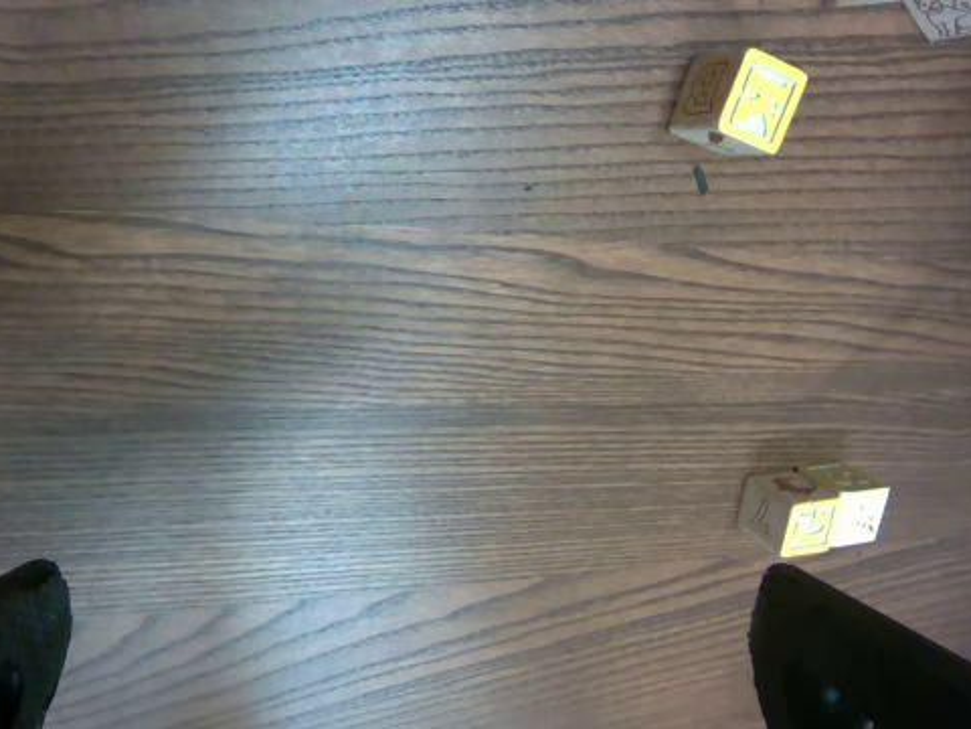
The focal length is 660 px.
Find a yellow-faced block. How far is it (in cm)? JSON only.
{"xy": [743, 90], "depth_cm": 23.4}
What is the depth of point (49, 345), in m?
0.230
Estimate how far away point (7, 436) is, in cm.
23.6
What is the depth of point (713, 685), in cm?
38.1
